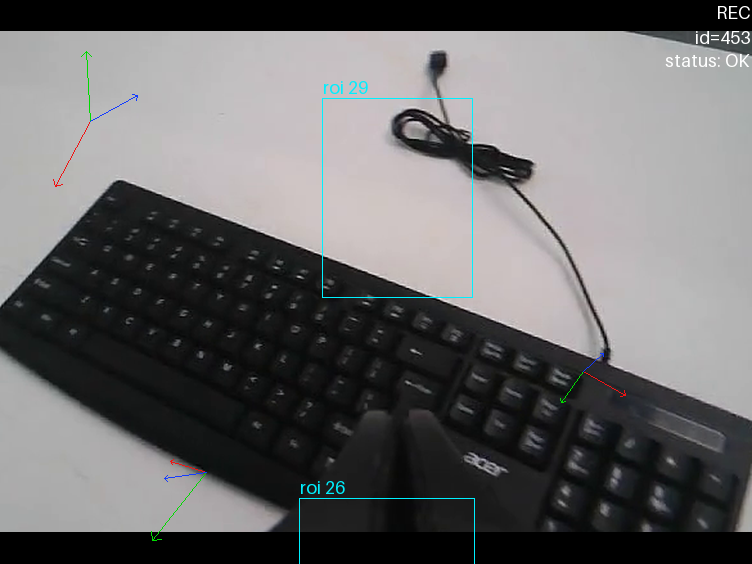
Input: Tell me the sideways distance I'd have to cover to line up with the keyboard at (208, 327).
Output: left by 10.7 centimeters
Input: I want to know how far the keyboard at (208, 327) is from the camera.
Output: 38.4 centimeters
